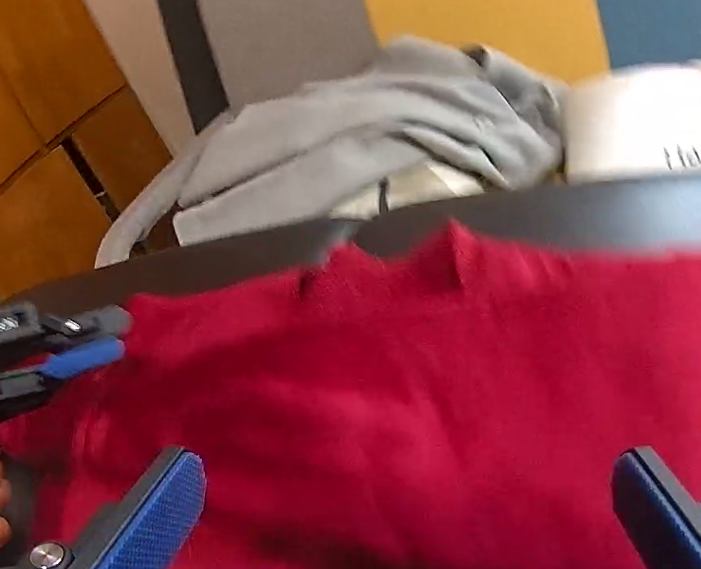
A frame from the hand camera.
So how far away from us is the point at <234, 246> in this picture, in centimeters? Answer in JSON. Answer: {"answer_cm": 50.3}
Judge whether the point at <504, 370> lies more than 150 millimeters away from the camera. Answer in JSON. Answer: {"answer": true}
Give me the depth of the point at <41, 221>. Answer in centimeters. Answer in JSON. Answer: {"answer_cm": 108.6}
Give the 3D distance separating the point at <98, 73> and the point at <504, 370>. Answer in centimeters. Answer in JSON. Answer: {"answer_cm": 149.7}
